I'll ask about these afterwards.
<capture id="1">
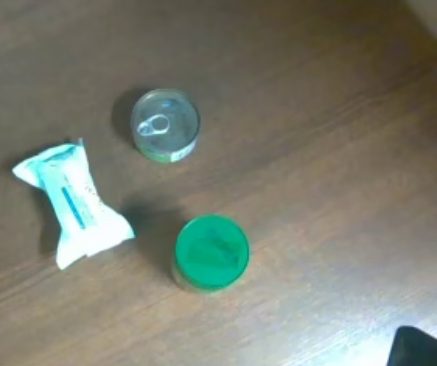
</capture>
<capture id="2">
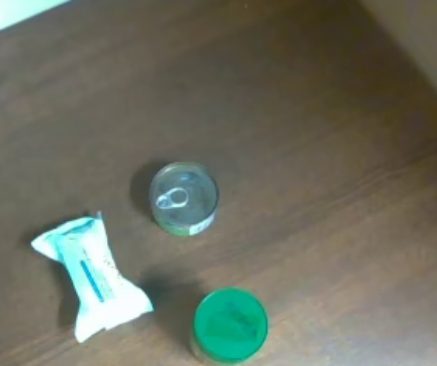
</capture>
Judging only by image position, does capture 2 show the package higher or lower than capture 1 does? Lower
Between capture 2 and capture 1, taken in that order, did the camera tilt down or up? Down
